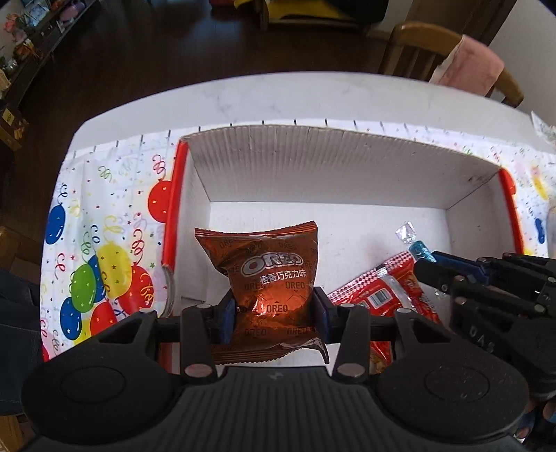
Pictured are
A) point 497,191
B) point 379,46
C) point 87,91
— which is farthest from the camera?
point 379,46

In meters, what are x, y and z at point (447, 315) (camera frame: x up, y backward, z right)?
(-0.091, -0.227, 0.187)

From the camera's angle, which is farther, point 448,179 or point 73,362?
point 448,179

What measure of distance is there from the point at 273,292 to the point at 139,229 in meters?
0.187

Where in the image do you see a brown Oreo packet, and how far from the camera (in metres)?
(269, 275), 0.139 metres

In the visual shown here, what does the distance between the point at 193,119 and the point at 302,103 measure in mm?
139

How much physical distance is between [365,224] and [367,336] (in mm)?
198

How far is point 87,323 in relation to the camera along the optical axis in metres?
0.215

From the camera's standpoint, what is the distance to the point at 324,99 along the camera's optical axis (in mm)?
311

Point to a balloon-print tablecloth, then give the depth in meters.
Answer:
(94, 264), 0.234 meters

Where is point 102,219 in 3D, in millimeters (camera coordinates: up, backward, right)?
(14, -240, -190)

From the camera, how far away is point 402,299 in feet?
0.692

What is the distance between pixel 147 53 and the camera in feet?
4.538

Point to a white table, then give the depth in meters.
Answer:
[278, 97], 0.308 meters

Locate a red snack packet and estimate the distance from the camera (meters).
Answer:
(379, 296), 0.219 meters

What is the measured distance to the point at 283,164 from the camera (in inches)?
7.84

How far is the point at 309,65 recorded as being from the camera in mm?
1325

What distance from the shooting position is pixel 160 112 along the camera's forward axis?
0.972 ft

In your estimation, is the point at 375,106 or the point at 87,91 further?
the point at 87,91

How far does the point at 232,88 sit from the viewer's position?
1.021ft

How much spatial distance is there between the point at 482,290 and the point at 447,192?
0.152m
